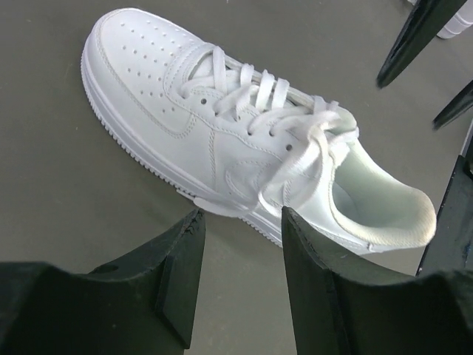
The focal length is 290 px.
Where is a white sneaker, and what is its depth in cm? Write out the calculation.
Pixel: (248, 146)
Edge pixels: (82, 65), (433, 235)
Span in pixels = sqrt((433 - 82)**2 + (235 - 65)**2) = 390 px
Real span ~ 27.6 cm
Depth = focal length * real span / span in pixels = 290 * 27.6 / 390 = 20.5 cm
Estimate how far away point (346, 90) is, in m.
0.36
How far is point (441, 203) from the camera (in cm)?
39.1
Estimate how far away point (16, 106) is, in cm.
20.8
